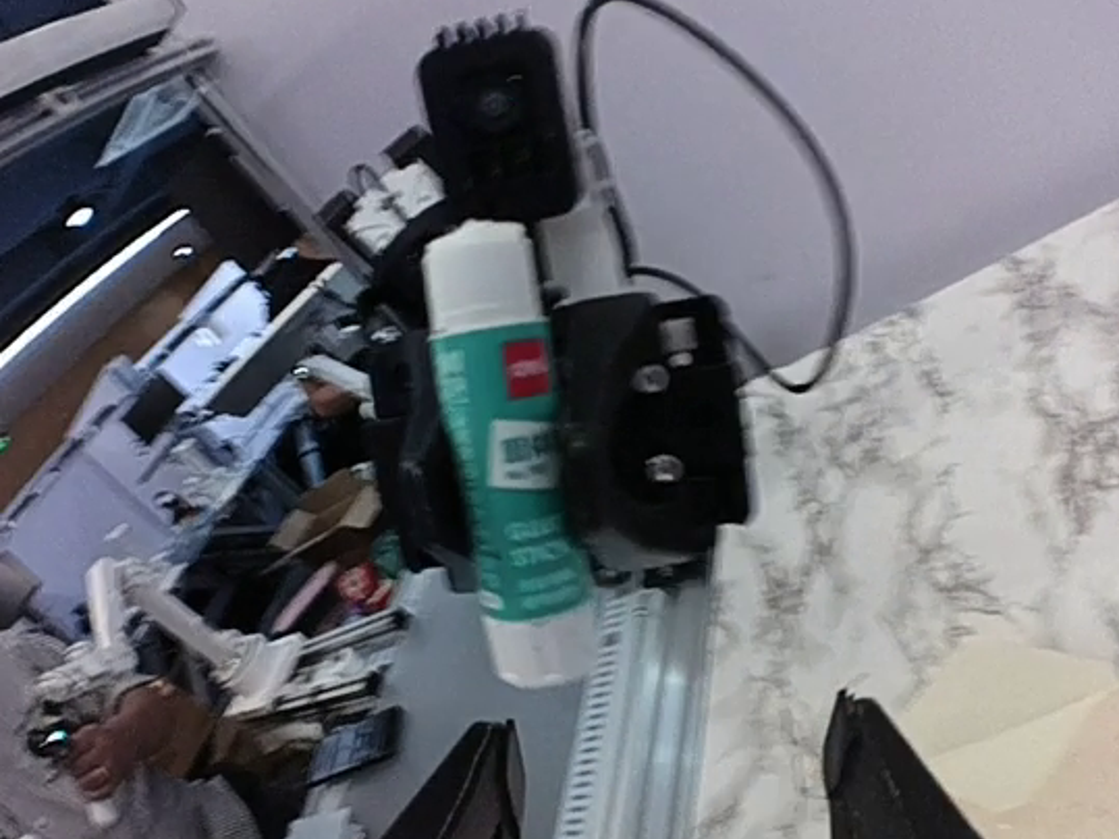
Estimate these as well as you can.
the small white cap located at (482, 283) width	0.7 inches
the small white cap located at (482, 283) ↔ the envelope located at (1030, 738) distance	15.5 inches
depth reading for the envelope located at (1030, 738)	13.2 inches
